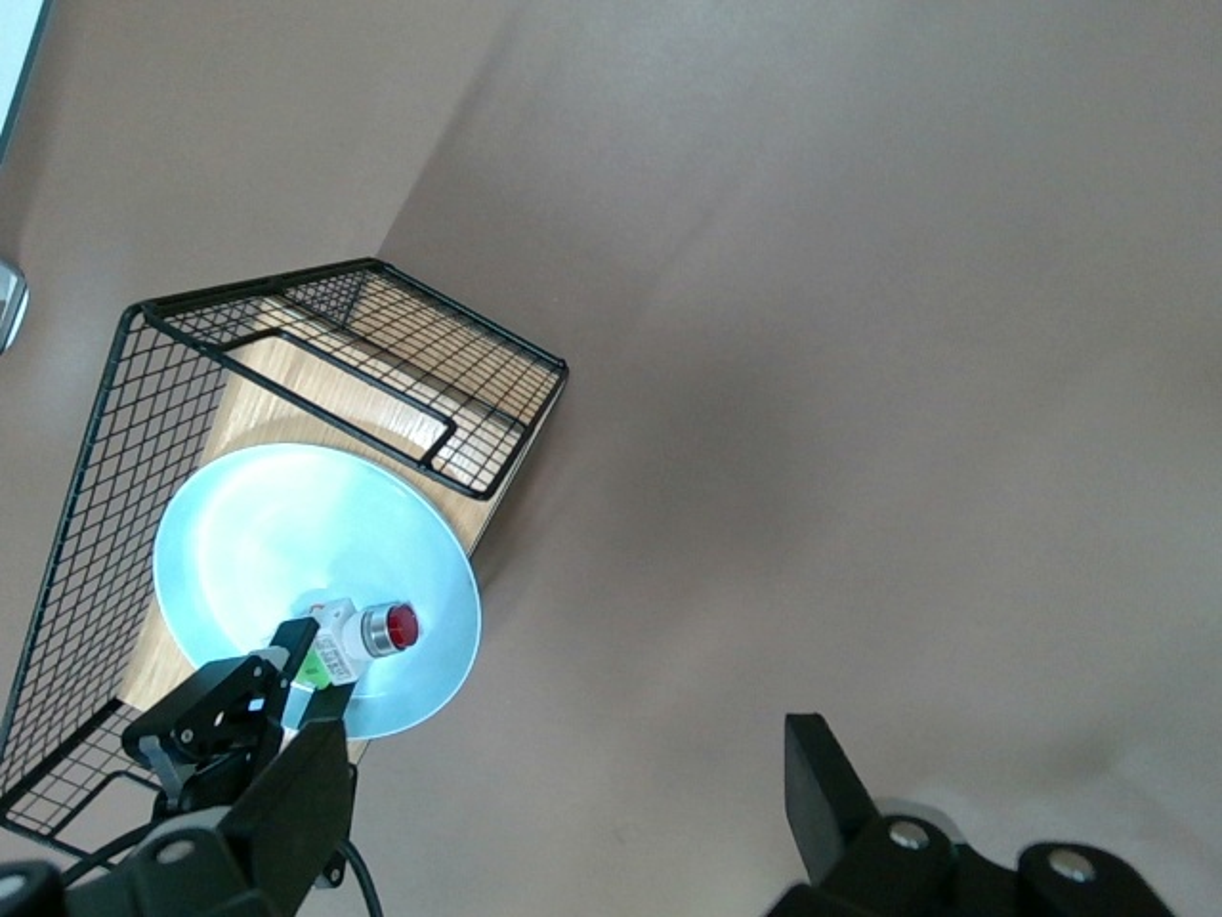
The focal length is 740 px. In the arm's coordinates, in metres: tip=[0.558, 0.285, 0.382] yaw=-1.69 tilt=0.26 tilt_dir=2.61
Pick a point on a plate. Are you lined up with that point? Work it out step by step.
Plate: at (287, 526)
Where the gripper would land: (652, 358)
Offset right in the image ≈ -0.190 m
Offset up in the image ≈ -0.058 m
Image right, in the arm's axes = (cos(yaw), sin(yaw)) = (cos(-1.69), sin(-1.69)) = (-0.119, -0.993)
Image up, in the arm's axes = (-sin(yaw), cos(yaw)) = (0.993, -0.119)
Move = offset right · image right + offset up · image up = -0.190 · (-0.119, -0.993) + (-0.058) · (0.993, -0.119) = (-0.035, 0.196) m
Target = tip + move = (0.558, 0.285) + (-0.035, 0.196) = (0.523, 0.481) m
Distance to move = √((-0.035)² + 0.196²) = 0.199 m
Lined up (within 0.02 m)? 0.199 ≥ 0.02, so no
